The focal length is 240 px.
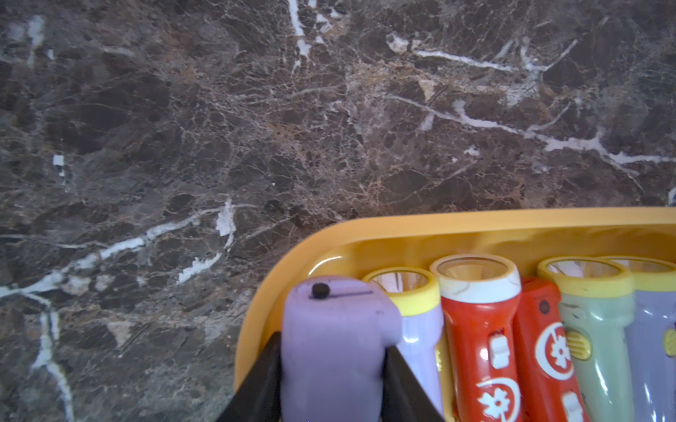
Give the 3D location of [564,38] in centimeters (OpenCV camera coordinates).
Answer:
(18.8, -13.0, 19.1)

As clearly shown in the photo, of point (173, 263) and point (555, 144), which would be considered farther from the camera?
point (555, 144)

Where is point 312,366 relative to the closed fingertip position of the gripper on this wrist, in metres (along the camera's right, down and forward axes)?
(-0.006, -0.003, -0.019)

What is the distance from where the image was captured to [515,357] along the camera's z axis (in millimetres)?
150

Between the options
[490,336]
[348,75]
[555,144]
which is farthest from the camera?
[555,144]

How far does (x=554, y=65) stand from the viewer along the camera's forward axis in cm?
19.0

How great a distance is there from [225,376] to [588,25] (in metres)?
0.373

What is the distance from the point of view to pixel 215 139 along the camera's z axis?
0.488ft

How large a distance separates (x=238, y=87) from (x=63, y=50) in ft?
0.315

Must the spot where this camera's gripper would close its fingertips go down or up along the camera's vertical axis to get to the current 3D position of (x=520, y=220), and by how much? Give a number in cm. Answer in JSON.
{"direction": "up", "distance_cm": 4.6}

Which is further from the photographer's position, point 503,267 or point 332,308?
point 503,267

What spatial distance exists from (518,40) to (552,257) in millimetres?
159

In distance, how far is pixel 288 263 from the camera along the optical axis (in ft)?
0.281

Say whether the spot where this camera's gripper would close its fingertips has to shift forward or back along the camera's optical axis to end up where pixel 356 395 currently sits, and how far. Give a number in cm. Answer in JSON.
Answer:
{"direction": "back", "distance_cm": 1.7}

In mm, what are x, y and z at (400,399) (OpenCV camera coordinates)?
(20, 52, 69)

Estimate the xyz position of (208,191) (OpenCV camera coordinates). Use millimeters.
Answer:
(-77, -11, 148)

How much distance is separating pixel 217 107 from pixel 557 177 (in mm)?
261

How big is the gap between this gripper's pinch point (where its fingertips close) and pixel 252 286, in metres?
0.077

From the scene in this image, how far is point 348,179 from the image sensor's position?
0.533 feet

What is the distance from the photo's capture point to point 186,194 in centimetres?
14.6

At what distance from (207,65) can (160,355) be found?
0.170 metres

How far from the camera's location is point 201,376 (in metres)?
0.149

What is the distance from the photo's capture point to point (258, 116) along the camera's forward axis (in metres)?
0.153

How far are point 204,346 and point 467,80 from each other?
0.251m

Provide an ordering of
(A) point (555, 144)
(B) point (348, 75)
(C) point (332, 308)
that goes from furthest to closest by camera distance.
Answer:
(A) point (555, 144) → (B) point (348, 75) → (C) point (332, 308)

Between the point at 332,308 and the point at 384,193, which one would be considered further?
the point at 384,193

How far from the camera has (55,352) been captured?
5.35 inches
